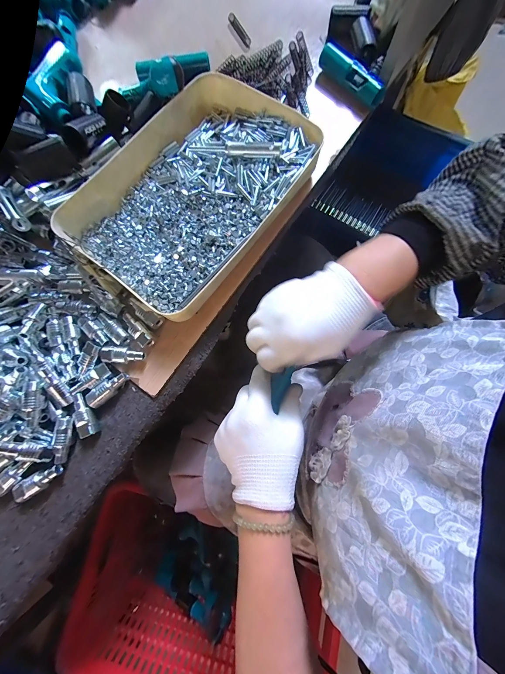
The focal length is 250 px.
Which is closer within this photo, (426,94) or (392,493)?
(392,493)

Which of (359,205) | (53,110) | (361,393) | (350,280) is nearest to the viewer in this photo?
(350,280)

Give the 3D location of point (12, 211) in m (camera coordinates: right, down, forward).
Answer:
(-0.300, -0.157, 0.313)

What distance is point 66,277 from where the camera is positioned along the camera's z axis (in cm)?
33.3

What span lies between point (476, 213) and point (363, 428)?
0.217 metres

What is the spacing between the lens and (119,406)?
315mm

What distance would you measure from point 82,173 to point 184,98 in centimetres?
18.3

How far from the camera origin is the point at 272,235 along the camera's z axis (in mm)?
358

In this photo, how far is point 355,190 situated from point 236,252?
65.6 cm

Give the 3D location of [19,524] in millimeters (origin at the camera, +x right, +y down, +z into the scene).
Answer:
(-269, 216, 288)

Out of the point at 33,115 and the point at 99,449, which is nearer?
the point at 99,449

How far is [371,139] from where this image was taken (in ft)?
2.034

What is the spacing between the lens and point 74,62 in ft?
1.276

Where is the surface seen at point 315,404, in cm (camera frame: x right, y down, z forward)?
(9.9, 10.6, 39.0)

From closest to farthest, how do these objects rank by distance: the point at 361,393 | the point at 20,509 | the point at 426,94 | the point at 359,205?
the point at 361,393, the point at 20,509, the point at 359,205, the point at 426,94

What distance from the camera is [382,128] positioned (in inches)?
23.16

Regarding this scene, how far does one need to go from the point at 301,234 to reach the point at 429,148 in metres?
0.362

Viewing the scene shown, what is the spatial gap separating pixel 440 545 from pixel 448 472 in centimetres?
4.0

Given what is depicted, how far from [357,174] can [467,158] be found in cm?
58.0

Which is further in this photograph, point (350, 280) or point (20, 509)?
point (20, 509)

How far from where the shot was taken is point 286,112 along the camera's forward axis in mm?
346

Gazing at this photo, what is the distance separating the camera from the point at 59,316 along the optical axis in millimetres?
323

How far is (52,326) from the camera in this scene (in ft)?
1.057
